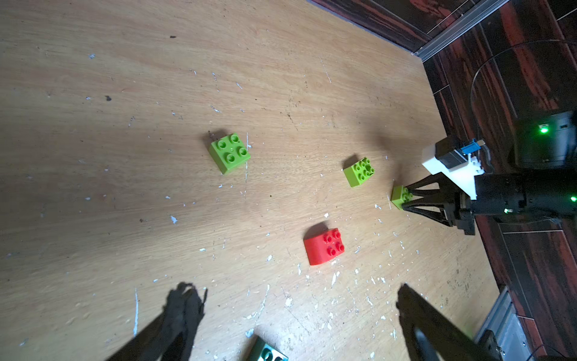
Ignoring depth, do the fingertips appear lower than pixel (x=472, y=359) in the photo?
No.

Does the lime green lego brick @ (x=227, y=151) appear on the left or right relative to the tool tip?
Left for the lime green lego brick @ (x=227, y=151).

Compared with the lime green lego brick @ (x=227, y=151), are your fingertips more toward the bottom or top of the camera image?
The fingertips are nearer the bottom of the camera image than the lime green lego brick @ (x=227, y=151).

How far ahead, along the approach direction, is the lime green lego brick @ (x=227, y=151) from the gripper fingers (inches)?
It's 5.9 in.

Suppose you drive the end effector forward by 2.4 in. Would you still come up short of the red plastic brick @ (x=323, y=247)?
Yes

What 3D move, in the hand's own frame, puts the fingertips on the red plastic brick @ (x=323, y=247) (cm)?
It's 3.6 cm to the right, 9.7 cm down and 13.3 cm forward.

